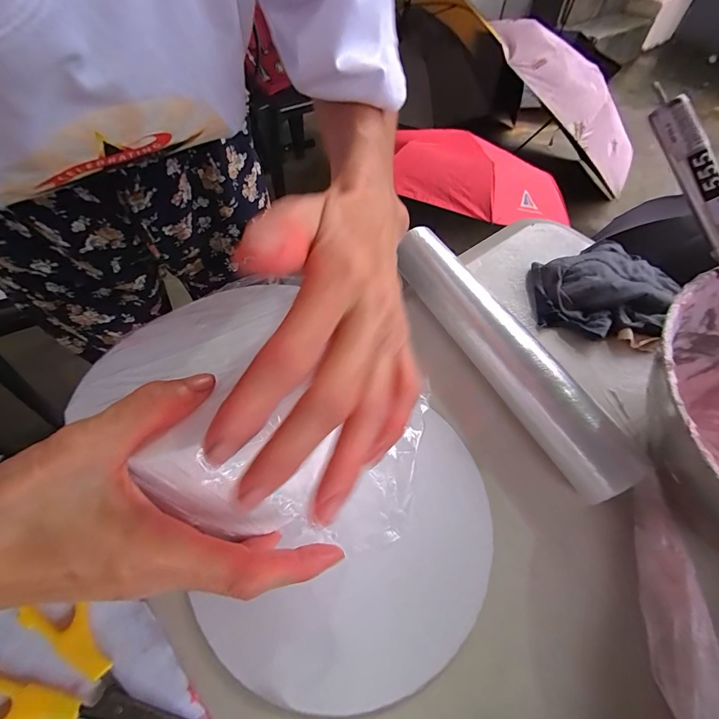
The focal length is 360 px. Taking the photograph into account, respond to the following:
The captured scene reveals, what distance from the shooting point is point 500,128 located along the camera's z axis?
74.27 inches

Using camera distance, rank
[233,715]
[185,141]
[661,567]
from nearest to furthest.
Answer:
[233,715]
[661,567]
[185,141]

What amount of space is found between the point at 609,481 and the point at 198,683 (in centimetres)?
26.1

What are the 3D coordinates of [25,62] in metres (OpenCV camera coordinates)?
(-0.131, -0.117, 0.143)

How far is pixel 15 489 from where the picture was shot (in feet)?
0.415

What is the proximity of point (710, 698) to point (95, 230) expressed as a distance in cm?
55.5

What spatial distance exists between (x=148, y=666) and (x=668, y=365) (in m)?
0.325

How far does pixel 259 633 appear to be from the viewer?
0.670 feet

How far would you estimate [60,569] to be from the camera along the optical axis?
12.6 cm

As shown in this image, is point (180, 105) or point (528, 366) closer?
point (180, 105)

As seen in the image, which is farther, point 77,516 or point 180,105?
point 180,105

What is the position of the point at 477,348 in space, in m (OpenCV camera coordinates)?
(0.093, -0.008, 0.285)

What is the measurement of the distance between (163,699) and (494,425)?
0.254 meters

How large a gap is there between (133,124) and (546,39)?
1647mm

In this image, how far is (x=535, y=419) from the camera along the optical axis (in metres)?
0.254

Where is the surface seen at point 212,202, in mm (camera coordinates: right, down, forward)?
(-170, -181, 419)

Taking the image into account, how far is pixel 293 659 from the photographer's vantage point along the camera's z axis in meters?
0.198

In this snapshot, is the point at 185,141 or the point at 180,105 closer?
the point at 180,105

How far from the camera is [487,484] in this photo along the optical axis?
0.824 ft

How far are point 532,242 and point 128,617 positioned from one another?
463 mm

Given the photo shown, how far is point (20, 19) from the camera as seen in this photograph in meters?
0.131

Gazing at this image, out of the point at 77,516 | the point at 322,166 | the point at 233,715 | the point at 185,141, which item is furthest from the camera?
the point at 322,166

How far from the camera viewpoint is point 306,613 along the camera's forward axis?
21.0 cm
